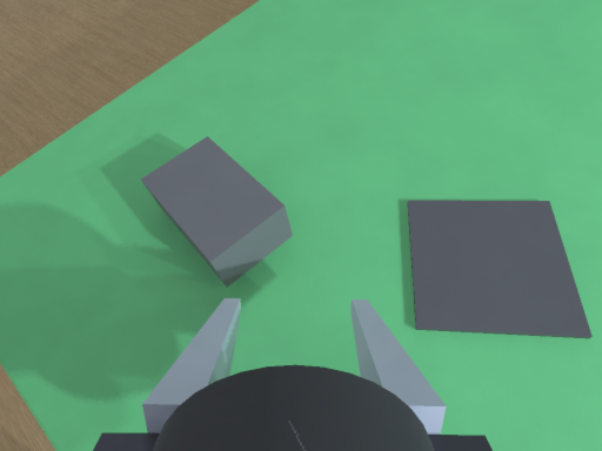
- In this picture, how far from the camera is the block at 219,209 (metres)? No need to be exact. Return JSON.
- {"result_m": 0.20}
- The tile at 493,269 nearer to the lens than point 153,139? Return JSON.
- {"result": true}
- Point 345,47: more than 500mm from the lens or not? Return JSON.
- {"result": false}
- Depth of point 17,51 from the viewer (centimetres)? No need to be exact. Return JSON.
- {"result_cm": 215}
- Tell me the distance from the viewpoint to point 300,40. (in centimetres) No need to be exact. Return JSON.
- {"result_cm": 33}
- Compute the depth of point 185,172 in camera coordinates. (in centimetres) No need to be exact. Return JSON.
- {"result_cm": 22}
